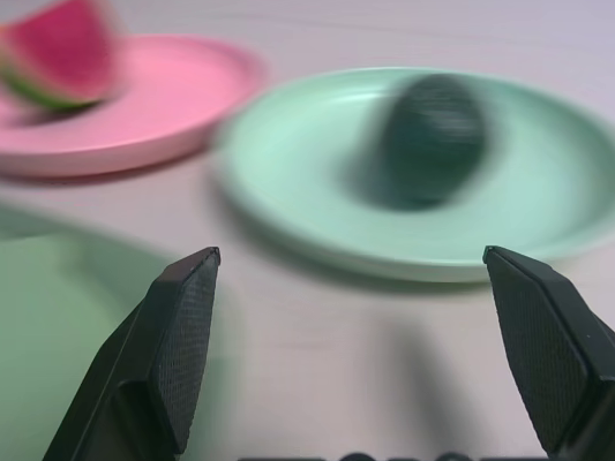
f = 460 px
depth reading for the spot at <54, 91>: 254 mm
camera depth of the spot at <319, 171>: 235 mm
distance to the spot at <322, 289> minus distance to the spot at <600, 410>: 104 mm
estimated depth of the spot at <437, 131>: 185 mm
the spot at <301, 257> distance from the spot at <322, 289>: 21 mm
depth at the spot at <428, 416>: 139 mm
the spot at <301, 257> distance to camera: 193 mm
